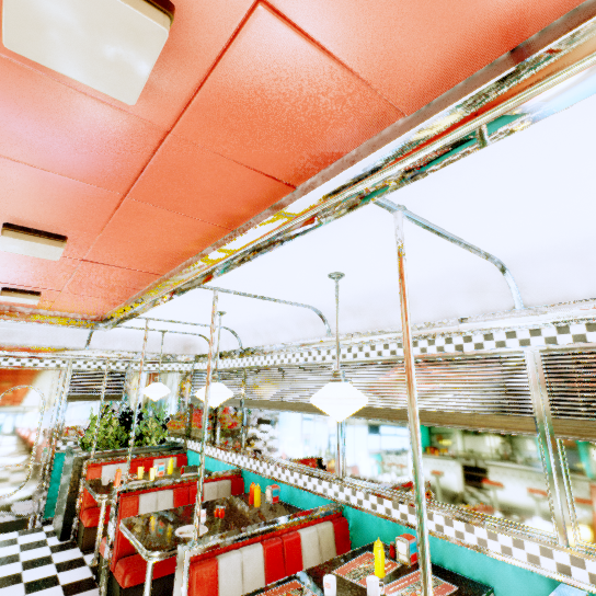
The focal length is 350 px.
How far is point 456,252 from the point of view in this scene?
2.32 m

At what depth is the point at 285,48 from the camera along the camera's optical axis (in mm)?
1017

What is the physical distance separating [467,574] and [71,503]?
5.65 metres

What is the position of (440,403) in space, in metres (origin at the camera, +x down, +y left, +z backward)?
(0.89, -1.22, -3.01)

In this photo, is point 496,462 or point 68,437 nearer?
point 496,462

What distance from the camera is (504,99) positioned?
0.98 m

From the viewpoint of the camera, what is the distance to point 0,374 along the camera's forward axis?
599cm

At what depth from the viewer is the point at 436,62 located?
1.06 m

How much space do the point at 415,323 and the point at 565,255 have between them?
1272 millimetres

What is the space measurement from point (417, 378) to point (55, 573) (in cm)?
508

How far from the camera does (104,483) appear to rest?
5.03 metres

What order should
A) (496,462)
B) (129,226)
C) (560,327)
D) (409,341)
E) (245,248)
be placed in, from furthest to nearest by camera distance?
(496,462)
(560,327)
(129,226)
(245,248)
(409,341)

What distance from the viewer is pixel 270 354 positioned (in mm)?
5062

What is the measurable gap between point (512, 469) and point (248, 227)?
254 centimetres

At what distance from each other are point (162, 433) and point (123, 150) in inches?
255

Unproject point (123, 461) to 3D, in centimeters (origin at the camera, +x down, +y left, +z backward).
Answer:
(271, 290, -604)

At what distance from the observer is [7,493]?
19.2 ft

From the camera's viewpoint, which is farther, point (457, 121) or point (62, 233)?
point (62, 233)

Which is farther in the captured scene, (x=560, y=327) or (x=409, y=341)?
(x=560, y=327)

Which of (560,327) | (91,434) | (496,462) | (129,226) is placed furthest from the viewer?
(91,434)

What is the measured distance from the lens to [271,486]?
4.32m

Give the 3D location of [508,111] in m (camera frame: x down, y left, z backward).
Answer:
(-0.55, -0.61, -0.98)

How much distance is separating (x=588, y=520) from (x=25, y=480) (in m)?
7.48
